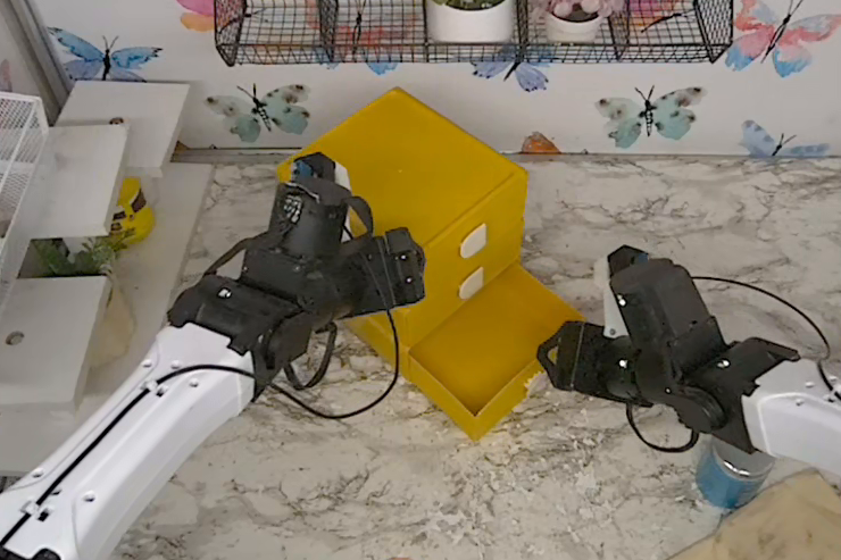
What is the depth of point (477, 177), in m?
0.91
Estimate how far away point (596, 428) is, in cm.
97.0
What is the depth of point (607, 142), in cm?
125.5
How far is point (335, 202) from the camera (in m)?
0.64
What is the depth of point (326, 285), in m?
0.68
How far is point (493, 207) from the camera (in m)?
0.89
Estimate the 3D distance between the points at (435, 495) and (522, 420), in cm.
13.3
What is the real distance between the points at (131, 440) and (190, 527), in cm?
45.5
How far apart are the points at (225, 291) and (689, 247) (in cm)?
71.8
